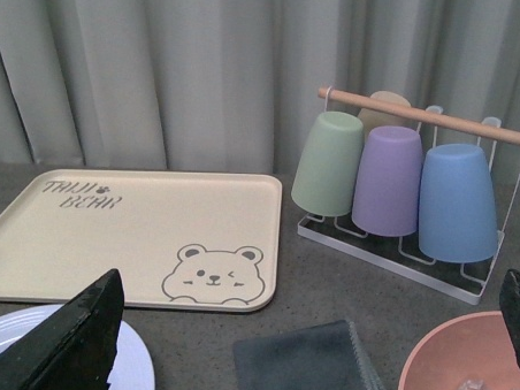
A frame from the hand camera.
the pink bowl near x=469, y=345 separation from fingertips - 12.7 inches
